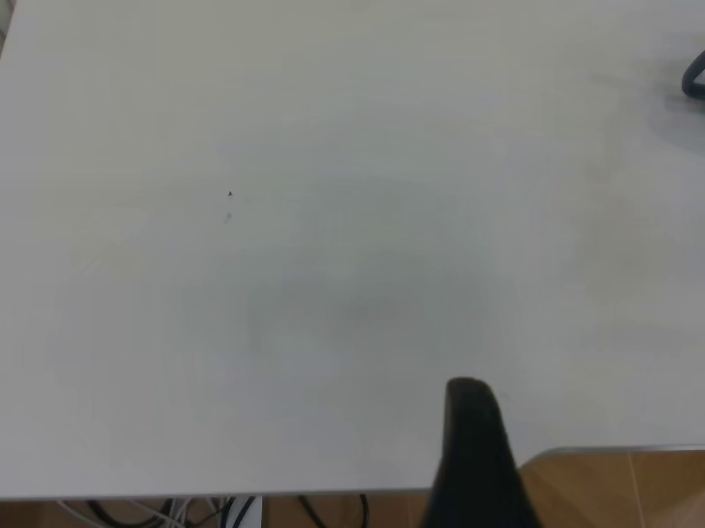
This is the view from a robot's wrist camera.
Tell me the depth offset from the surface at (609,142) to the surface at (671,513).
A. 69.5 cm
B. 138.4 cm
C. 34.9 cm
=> A. 69.5 cm
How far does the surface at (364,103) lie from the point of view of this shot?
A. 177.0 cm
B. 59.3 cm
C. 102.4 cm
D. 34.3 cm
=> B. 59.3 cm
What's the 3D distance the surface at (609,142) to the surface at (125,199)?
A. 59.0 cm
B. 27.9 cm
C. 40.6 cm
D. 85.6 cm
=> C. 40.6 cm
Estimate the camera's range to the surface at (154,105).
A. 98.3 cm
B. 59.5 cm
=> B. 59.5 cm
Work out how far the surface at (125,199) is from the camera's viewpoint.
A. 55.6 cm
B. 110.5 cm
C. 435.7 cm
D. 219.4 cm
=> A. 55.6 cm
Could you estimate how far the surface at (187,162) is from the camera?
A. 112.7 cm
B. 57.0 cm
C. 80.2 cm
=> B. 57.0 cm
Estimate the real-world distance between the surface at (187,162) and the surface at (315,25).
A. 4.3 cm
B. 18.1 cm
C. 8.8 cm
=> B. 18.1 cm
